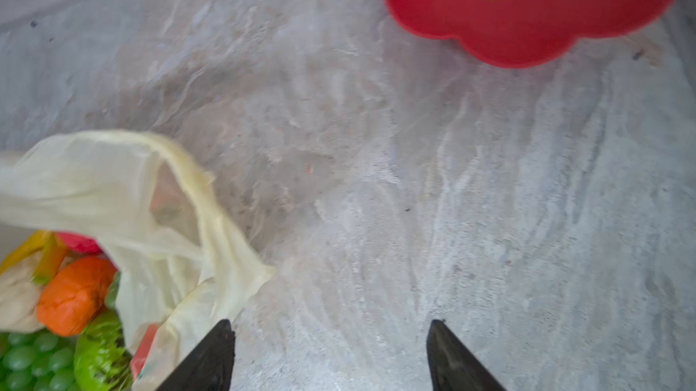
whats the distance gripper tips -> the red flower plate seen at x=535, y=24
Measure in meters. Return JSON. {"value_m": 0.316}
